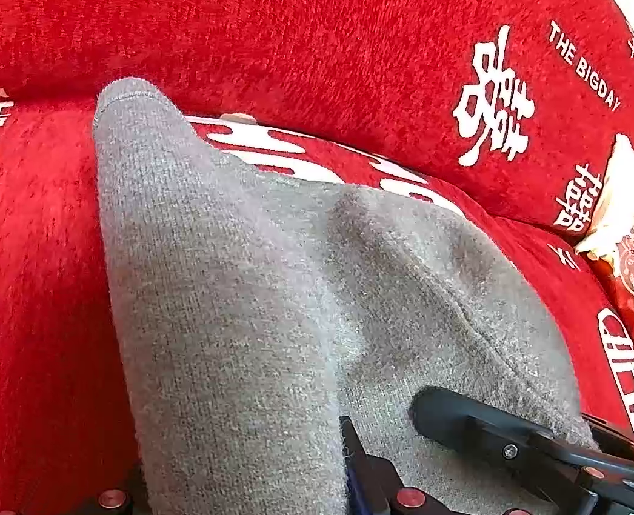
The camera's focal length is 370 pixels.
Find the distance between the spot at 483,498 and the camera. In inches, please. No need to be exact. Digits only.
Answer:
4
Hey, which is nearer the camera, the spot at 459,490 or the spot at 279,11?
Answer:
spot at 459,490
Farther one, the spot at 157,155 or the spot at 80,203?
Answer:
spot at 80,203
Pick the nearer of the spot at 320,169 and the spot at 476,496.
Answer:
spot at 476,496
